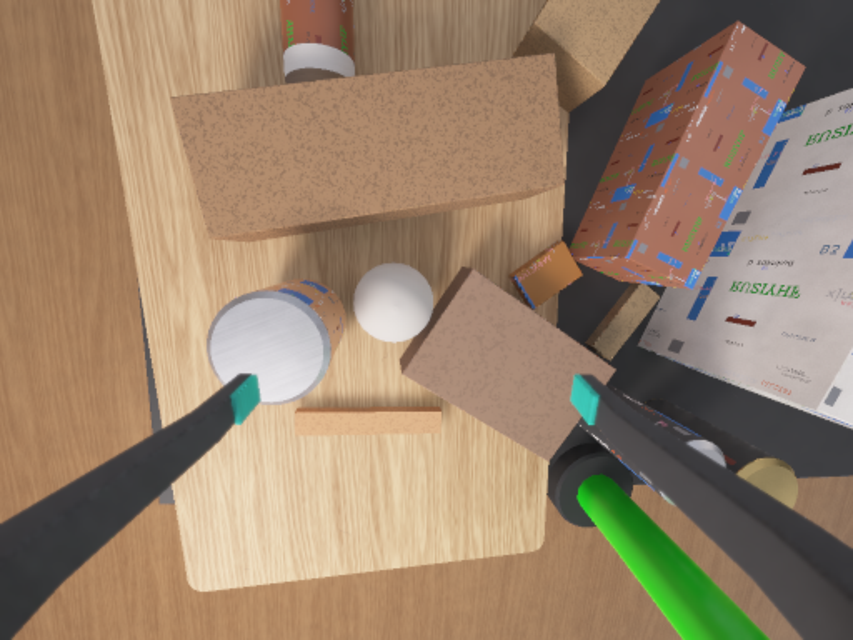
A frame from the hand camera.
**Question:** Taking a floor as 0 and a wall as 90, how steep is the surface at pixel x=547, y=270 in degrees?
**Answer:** 0

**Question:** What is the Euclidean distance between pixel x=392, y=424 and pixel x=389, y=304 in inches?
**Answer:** 5

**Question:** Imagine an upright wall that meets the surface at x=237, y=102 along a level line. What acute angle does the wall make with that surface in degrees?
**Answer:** 90

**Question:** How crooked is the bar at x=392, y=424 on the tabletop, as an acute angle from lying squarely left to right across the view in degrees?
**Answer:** 3

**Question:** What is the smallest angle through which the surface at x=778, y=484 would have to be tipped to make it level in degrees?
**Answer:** 0

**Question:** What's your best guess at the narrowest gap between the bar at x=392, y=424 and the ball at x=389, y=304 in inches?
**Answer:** 3

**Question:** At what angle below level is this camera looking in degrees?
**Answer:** 77

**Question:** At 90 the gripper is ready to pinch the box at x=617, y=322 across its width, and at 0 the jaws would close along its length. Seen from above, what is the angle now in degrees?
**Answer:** 54

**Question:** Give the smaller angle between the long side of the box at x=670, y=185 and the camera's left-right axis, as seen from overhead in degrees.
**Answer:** 68

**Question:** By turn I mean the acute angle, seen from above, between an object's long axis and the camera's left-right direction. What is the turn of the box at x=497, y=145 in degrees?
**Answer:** 9

